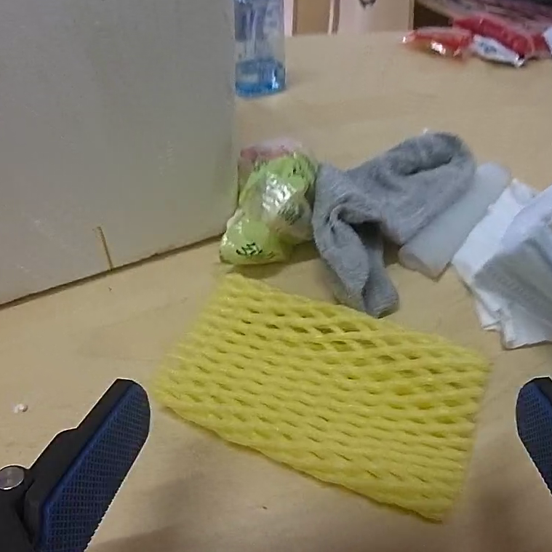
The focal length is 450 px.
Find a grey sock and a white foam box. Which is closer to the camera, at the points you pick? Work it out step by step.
Grey sock: pixel (394, 193), depth ≈ 23.6 cm
White foam box: pixel (35, 88), depth ≈ 12.6 cm
Compare the depths: 12.6 < 23.6
Closer to the camera: white foam box
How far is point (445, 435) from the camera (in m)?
0.140
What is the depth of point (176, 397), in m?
0.145
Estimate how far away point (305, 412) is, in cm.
14.4
